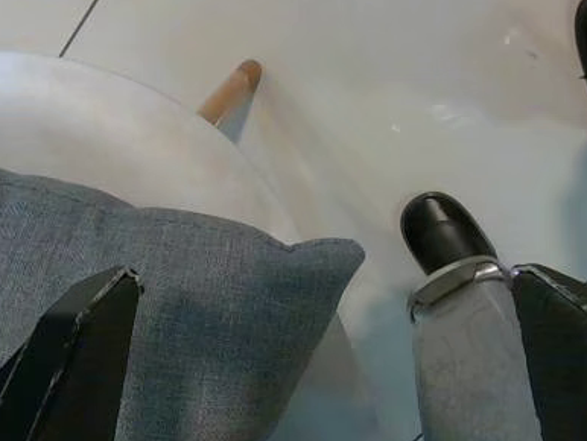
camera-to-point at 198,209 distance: 262 mm.
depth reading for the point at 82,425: 84 mm.
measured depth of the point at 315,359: 289 mm.
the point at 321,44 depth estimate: 624 mm.
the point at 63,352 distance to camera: 82 mm.
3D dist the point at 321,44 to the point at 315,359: 413 mm.
